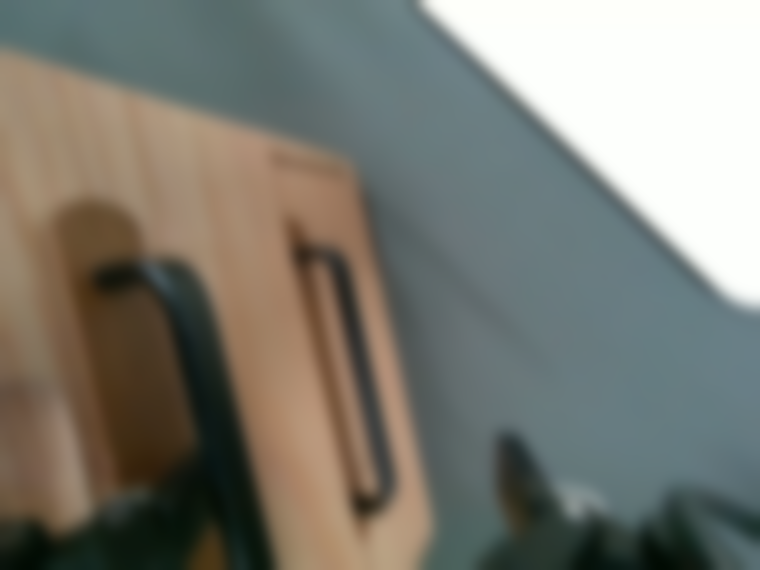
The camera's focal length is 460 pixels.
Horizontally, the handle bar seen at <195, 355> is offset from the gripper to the left.
